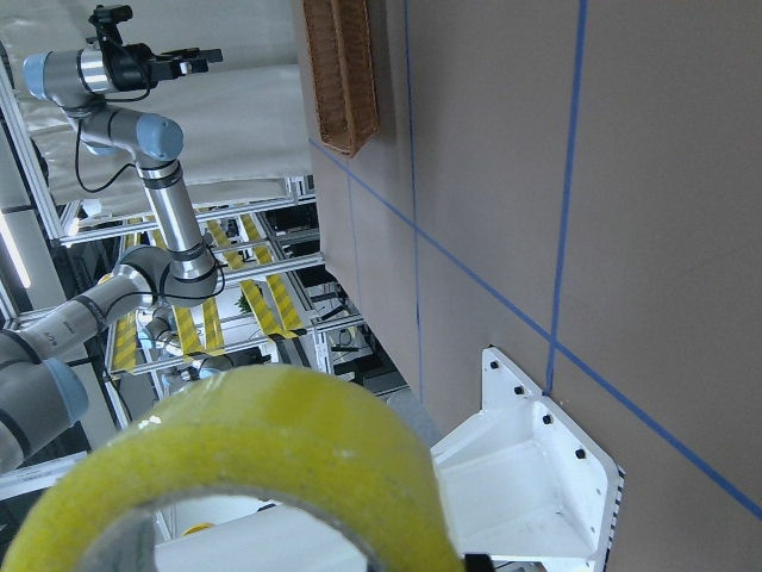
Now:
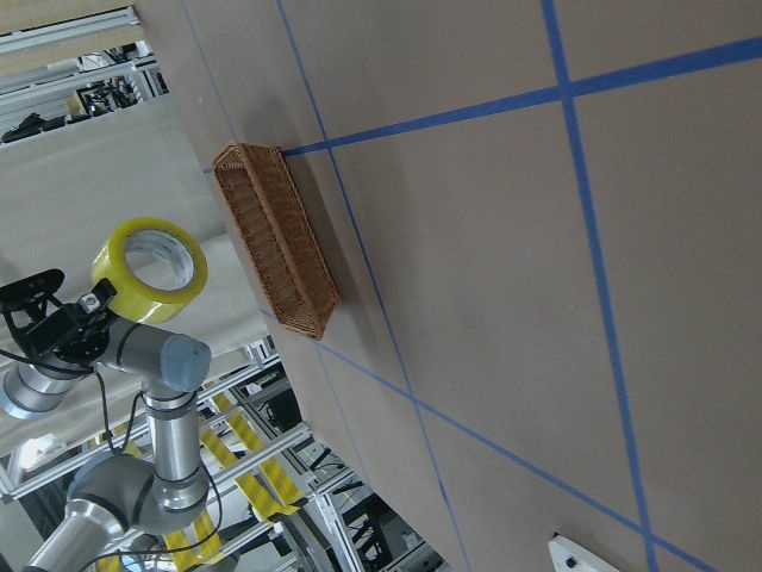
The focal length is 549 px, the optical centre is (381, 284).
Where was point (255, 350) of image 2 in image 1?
[294, 185]
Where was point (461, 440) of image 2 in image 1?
[442, 265]
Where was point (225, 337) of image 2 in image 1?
[270, 164]
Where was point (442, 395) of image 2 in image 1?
[438, 223]
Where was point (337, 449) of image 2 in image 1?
[342, 278]
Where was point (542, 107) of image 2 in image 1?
out of view
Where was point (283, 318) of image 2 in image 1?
[326, 138]
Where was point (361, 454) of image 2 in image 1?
[361, 282]
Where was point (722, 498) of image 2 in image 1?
[607, 306]
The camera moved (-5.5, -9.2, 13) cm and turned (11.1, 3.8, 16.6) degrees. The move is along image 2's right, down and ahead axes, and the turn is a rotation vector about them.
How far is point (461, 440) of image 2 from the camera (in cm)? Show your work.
Match in image 1: (442, 265)
Lens distortion: small
With the camera's turn undone = (442, 265) rotated by (-11.1, -3.8, -16.6) degrees = (414, 359)
Disparity in y = 359 - 440 = -81 px
Pixels from centre = 359 - 284 = 75 px
Depth = (focal length * move down - pixels from centre * move ahead) / disparity = (549 * (-9.2) - 75 * 13) / (-81) = (-5050.8 - 975) / (-81) = -6025.8 / (-81) = 74.4 cm
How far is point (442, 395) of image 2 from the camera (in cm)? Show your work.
Match in image 1: (438, 223)
Lens distortion: small
With the camera's turn undone = (438, 223) rotated by (-11.1, -3.8, -16.6) degrees = (397, 320)
Disparity in y = 320 - 395 = -75 px
Pixels from centre = 320 - 284 = 36 px
Depth = (focal length * move down - pixels from centre * move ahead) / disparity = (549 * (-9.2) - 36 * 13) / (-75) = (-5050.8 - 468) / (-75) = -5518.8 / (-75) = 73.6 cm
